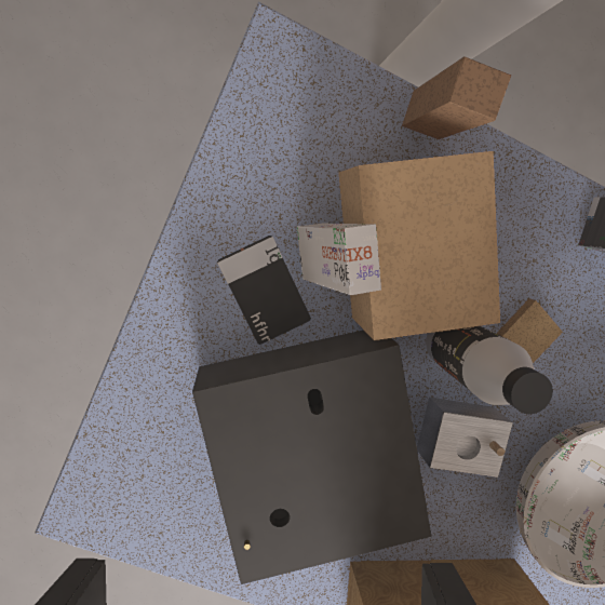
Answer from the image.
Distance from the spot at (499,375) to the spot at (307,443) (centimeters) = 16.1
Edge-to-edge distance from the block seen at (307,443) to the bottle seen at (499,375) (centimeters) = 4.1
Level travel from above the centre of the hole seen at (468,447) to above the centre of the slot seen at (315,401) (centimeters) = 15.6
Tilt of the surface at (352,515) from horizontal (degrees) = 0
